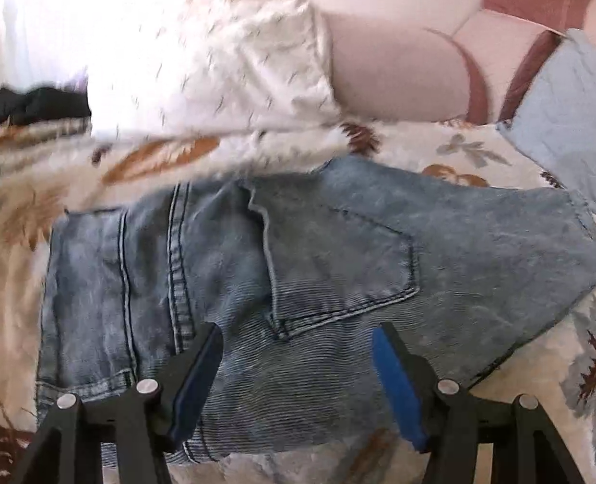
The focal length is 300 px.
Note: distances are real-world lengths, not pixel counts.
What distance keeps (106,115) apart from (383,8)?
0.779m

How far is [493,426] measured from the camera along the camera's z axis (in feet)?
0.176

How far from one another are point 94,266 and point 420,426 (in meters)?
0.188

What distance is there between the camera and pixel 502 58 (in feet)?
1.706

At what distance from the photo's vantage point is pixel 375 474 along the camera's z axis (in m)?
0.111

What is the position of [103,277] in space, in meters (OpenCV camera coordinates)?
(-0.117, 0.020, 0.149)

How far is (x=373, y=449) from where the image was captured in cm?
12.2

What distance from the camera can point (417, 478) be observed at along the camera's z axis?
0.107 meters

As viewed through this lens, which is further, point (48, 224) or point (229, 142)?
point (229, 142)

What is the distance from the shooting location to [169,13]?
0.350 meters

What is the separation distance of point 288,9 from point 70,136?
43.4 cm

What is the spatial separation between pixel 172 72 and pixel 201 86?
0.167 ft

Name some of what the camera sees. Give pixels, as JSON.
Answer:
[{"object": "pants", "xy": [301, 266]}]

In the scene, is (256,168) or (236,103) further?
(236,103)

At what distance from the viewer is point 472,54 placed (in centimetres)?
59.7

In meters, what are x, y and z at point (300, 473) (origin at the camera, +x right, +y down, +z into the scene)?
(0.002, 0.112, 0.111)

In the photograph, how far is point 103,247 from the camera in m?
0.162

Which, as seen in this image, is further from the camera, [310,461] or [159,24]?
[159,24]
